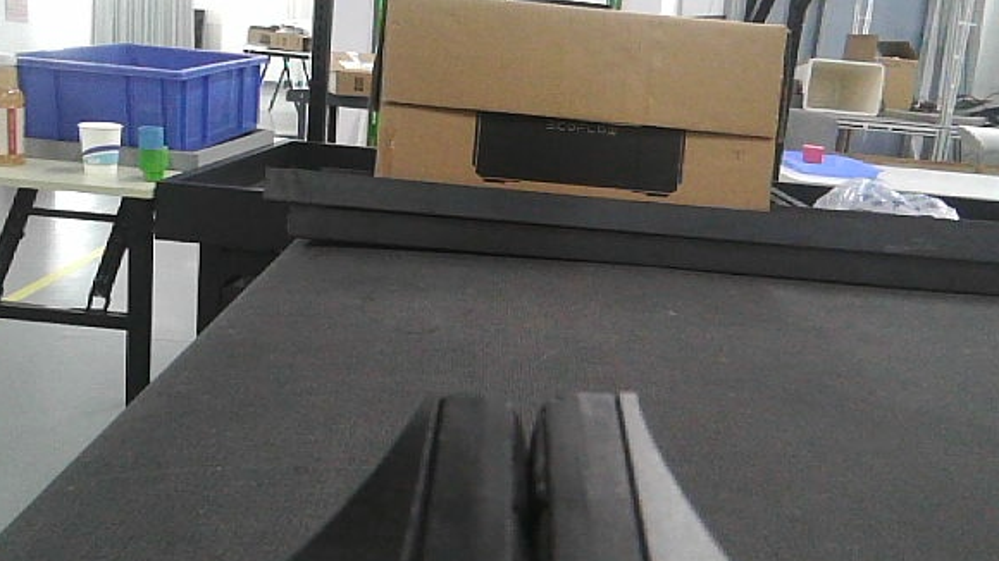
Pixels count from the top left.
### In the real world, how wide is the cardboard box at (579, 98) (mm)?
Approximately 209 millimetres.

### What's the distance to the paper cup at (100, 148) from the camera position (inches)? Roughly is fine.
Approximately 54 inches.

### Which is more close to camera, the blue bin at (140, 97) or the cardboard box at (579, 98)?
The cardboard box.

